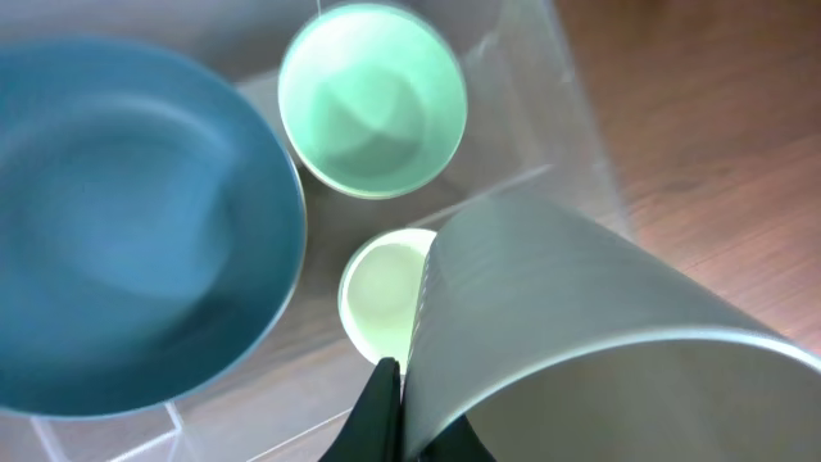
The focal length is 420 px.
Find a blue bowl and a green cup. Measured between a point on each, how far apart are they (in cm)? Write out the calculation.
Blue bowl: at (152, 204), depth: about 27.0 cm
Green cup: at (372, 82), depth: about 29.6 cm
Difference in the image plane: about 16.7 cm
Depth difference = 29.6 - 27.0 = 2.6 cm
Straight-line distance = sqrt(difference in the image plane^2 + depth difference^2) = sqrt(16.7^2 + 2.6^2) = 16.9 cm
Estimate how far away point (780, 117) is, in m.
0.436
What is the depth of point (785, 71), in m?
0.437
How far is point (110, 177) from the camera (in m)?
0.262
